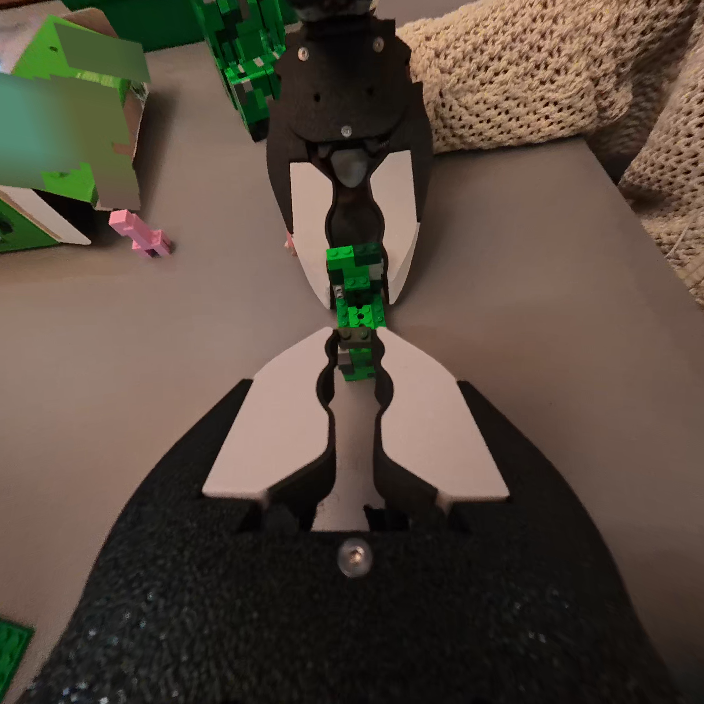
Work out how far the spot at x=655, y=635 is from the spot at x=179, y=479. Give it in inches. 8.9
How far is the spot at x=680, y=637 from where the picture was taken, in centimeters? 14.1
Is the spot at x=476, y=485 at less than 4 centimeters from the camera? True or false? false
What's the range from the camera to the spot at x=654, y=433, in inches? 6.9
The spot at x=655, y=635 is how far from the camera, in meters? 0.142
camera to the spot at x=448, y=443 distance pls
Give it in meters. 0.075
